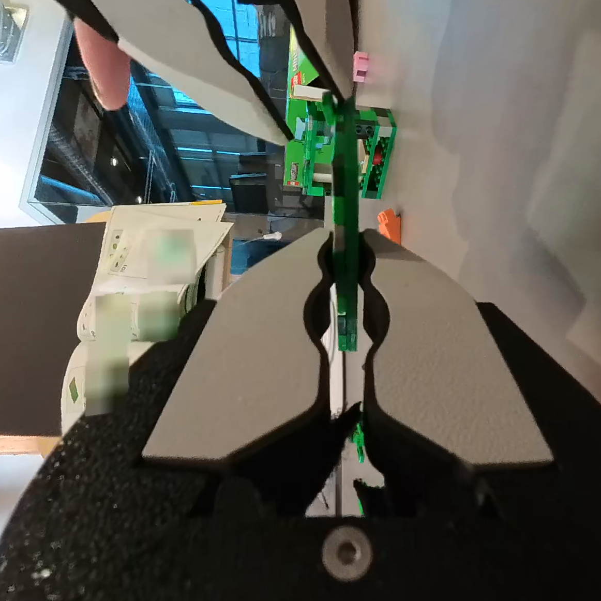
1. Range to the white table at pixel <599, 142>?
98 millimetres
2. Compared with point <62, 383>, is point <346, 392> farther from the camera?
No
3. Which one's further back, point <362, 201> or point <198, 51>?
Point <362, 201>
